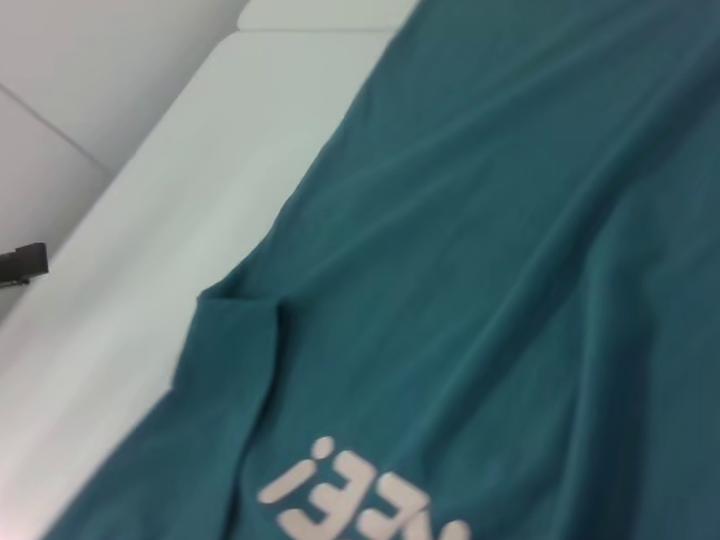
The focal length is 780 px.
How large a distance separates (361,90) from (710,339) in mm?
368

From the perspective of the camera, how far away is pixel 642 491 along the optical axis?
1.081ft

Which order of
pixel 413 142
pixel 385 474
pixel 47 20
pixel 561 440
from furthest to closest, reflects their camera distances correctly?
1. pixel 47 20
2. pixel 413 142
3. pixel 385 474
4. pixel 561 440

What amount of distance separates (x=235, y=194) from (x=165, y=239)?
8.4 cm

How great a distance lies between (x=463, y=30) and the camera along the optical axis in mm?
597

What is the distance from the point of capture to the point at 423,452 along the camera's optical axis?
1.349 feet

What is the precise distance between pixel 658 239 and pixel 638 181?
41 millimetres

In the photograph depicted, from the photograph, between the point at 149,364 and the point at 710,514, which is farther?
the point at 149,364

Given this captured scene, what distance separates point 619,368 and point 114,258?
20.66 inches

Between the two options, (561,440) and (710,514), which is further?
(561,440)

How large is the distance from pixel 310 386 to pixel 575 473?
0.652ft

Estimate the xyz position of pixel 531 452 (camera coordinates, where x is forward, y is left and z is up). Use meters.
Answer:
(0.373, -0.081, -0.086)

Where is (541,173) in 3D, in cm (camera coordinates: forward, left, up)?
(46.7, -10.7, 5.7)

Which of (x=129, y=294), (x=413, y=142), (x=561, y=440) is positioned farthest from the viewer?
(x=129, y=294)

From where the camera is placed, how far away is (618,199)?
415 mm

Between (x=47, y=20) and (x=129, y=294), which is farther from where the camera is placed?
(x=47, y=20)

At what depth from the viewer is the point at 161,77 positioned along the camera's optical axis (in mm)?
903

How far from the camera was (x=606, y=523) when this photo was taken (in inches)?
12.90

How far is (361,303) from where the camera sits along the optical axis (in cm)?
50.3

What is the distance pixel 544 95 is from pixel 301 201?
0.197 m

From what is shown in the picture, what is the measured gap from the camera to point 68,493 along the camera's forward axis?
58.9 cm

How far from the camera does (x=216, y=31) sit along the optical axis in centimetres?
91.7

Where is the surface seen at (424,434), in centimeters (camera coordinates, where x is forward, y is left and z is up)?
(41.5, -3.4, -8.6)
